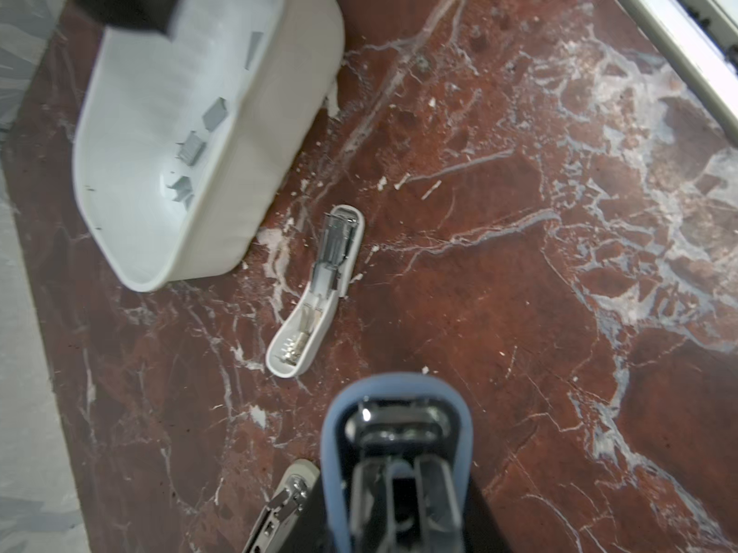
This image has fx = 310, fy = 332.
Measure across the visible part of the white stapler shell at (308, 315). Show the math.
True size ≈ 11.3 cm
Opposite edges: (282, 377), (355, 208)
Size in the image = √((355 − 282)² + (377 − 208)²) = 184 px
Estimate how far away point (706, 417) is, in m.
0.14
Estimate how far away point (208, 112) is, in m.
0.27
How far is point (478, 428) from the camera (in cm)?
18.3
